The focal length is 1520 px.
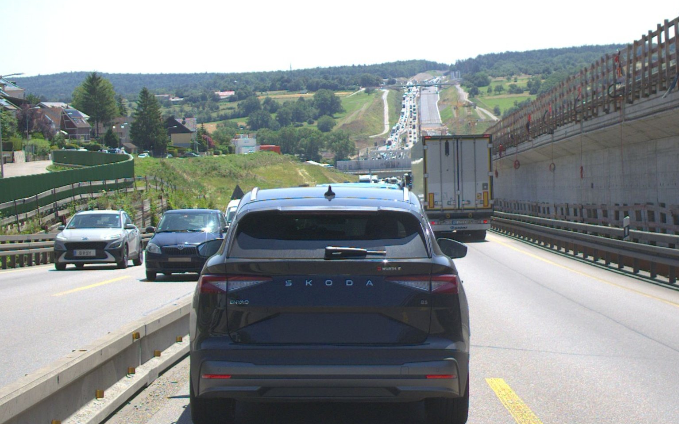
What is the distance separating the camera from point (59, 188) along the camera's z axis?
171ft

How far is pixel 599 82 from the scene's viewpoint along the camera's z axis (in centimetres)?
5523

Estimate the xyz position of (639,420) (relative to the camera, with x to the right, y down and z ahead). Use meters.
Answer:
(2.10, 1.45, 10.56)

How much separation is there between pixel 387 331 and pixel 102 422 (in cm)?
206

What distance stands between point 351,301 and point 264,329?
1.76 feet

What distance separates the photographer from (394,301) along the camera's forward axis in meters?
8.89

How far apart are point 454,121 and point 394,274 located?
1868 inches

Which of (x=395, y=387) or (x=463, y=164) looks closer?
(x=395, y=387)

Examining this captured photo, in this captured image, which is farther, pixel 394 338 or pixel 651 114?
pixel 651 114

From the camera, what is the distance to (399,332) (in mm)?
8969

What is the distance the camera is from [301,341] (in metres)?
8.98

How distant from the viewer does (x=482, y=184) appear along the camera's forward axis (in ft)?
185

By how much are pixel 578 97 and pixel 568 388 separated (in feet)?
168

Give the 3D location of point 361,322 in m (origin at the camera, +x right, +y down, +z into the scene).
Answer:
(0.13, 0.65, 8.95)

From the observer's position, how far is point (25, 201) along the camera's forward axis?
153ft

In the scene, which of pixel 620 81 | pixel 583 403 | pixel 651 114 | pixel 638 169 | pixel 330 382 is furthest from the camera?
pixel 638 169

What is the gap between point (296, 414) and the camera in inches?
368

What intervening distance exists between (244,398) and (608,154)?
54.6 m

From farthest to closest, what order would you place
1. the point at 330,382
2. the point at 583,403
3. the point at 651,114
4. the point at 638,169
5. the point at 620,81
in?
the point at 638,169 → the point at 620,81 → the point at 651,114 → the point at 583,403 → the point at 330,382

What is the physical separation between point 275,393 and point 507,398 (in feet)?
11.2

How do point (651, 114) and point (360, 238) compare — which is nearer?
point (360, 238)

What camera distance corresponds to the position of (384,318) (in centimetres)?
889

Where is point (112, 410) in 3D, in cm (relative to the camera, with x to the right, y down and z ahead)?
(-153, 133, 1021)
